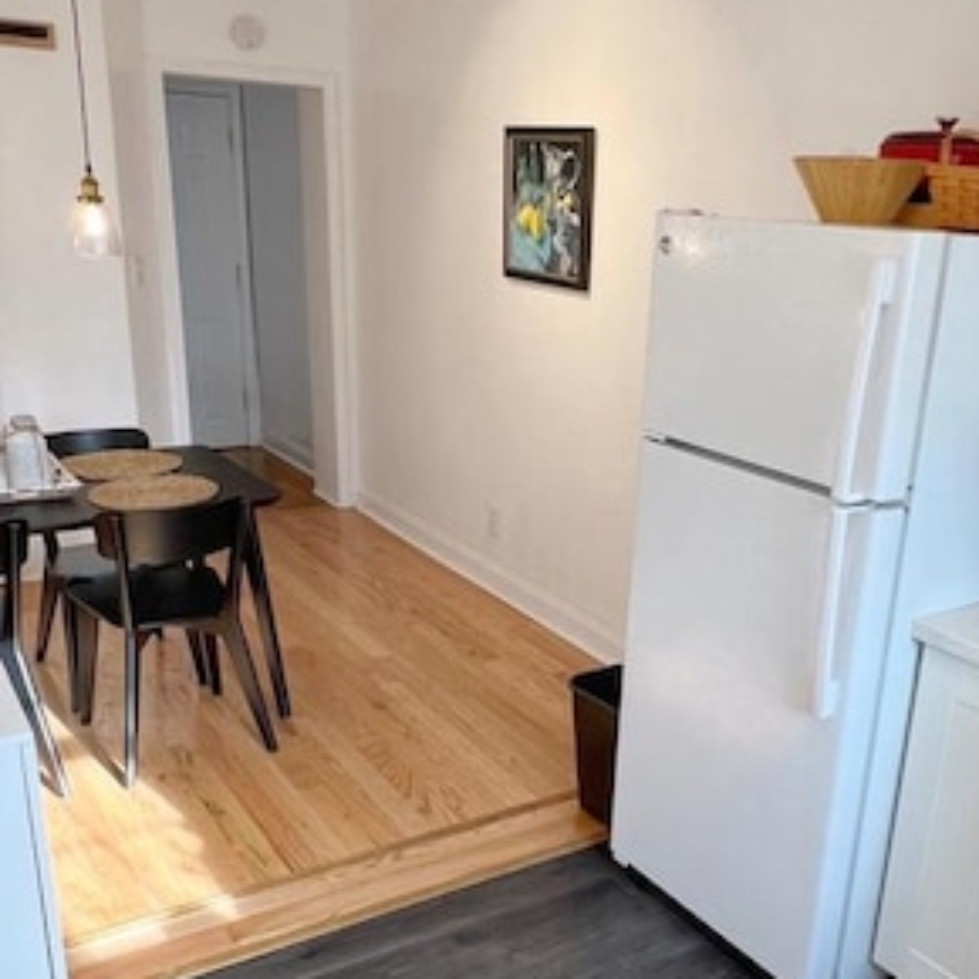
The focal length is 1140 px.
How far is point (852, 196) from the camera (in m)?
2.219
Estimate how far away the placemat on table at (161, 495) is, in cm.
333.8
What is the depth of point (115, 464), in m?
3.703
